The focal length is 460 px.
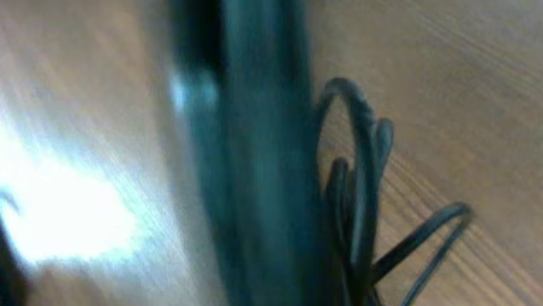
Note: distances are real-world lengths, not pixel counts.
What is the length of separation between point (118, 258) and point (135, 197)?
0.211 ft

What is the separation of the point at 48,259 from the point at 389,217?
33.5cm

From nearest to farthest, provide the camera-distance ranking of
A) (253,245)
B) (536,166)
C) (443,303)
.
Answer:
(253,245) → (443,303) → (536,166)

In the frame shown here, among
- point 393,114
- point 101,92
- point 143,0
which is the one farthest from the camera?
point 143,0

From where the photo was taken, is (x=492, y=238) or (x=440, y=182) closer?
(x=492, y=238)

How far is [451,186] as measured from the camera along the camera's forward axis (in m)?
0.38

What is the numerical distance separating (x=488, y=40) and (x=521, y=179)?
0.524 ft

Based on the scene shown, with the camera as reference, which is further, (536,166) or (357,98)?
(357,98)

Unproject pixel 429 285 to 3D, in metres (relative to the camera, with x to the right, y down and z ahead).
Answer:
(0.123, 0.103, 0.340)

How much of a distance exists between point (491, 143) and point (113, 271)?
36.4cm

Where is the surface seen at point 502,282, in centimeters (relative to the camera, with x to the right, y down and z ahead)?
(17.4, 9.7, 32.4)

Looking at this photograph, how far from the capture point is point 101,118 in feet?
1.83

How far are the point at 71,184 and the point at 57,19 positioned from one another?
11.95 inches

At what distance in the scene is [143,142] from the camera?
51.6 cm

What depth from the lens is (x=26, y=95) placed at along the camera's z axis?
0.62m

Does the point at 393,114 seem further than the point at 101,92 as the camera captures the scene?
No

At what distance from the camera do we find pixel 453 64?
0.44 m

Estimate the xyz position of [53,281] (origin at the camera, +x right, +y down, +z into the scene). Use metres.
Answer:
(-0.207, 0.123, 0.456)

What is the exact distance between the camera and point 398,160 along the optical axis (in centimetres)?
40.6

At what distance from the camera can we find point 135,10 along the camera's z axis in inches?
25.72

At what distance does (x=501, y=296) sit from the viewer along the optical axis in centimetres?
31.9

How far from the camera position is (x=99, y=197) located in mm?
495

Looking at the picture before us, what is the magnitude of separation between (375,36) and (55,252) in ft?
1.30
